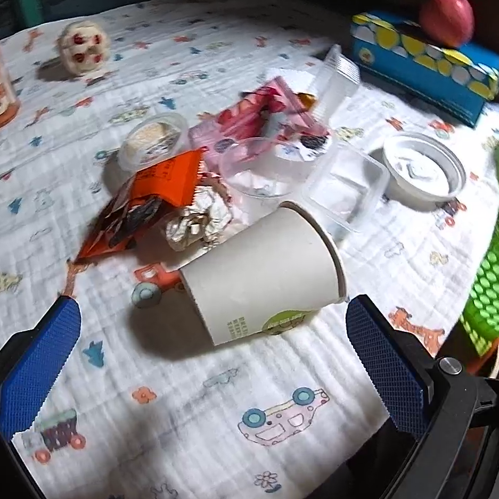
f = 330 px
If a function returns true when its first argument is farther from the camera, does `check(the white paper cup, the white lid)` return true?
no
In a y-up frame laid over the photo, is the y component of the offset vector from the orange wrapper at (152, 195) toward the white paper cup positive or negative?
negative
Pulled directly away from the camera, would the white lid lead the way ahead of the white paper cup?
yes
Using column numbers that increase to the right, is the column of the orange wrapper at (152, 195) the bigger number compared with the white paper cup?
no
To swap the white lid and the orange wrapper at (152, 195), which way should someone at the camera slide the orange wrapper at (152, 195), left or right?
right
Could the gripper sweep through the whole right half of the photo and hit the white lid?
yes
